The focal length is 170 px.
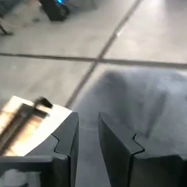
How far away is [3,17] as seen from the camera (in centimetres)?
420.6

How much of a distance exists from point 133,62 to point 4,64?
7.452 ft

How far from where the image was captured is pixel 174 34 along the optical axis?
186.1 centimetres

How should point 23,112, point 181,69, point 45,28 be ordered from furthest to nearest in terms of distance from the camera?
point 45,28, point 181,69, point 23,112

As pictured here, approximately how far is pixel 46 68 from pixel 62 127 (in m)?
2.317

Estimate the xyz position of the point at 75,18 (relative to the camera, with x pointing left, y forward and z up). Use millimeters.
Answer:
(337, 2995, 1349)

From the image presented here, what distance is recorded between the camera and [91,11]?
2.922 meters

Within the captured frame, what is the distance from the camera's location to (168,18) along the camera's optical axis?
207.2 centimetres

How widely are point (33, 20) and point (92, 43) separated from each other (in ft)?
7.609

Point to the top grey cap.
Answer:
(164, 108)

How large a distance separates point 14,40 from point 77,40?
1782 millimetres

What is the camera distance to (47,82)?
6.739 feet

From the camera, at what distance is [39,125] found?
1.911 ft

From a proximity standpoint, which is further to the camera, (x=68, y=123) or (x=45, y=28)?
(x=45, y=28)

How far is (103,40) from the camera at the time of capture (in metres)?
2.202

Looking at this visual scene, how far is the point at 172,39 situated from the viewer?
1825 mm

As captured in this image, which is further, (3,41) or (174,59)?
(3,41)

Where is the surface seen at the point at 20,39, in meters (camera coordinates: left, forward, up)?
(1.519, 3.346, 1.119)
